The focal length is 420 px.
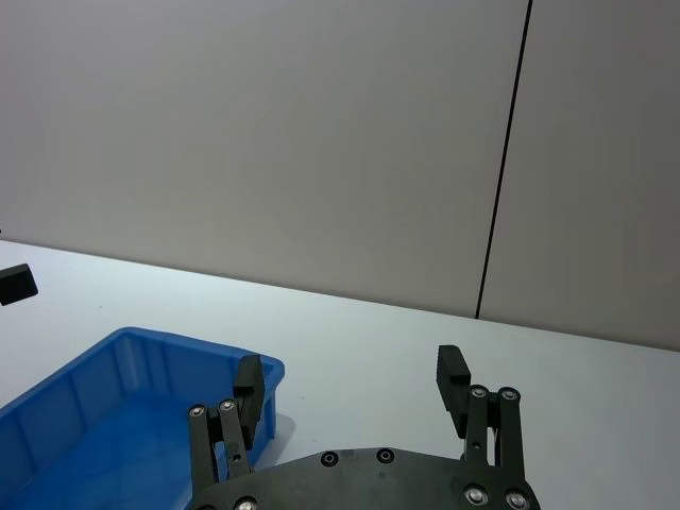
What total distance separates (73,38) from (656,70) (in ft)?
2.435

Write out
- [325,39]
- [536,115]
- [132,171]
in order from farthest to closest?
1. [132,171]
2. [325,39]
3. [536,115]

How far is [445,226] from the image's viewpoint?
546 millimetres

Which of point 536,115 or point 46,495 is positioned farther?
point 536,115

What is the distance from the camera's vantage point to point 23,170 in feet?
2.389

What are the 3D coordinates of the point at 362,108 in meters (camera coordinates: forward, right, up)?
(0.524, 0.031, 0.184)

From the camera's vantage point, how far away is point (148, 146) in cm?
63.4

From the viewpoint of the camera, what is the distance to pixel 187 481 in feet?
1.085

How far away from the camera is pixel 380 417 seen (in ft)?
1.326

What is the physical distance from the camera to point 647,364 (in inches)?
19.08

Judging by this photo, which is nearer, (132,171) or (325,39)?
(325,39)

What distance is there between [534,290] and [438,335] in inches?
5.51

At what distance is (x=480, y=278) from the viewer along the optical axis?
55.9 cm

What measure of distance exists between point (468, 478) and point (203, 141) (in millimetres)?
598

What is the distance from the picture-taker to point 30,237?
0.791 meters

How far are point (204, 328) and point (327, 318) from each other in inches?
6.34

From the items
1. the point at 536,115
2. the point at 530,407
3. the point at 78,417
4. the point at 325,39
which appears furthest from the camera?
the point at 325,39

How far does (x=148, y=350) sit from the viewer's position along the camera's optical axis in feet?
1.316

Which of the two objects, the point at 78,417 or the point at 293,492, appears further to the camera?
the point at 78,417

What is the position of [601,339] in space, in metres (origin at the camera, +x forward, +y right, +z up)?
(0.538, 0.342, -0.109)

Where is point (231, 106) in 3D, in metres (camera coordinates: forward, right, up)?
(0.575, -0.147, 0.205)

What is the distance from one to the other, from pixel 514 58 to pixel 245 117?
0.343m

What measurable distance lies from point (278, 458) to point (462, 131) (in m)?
0.405
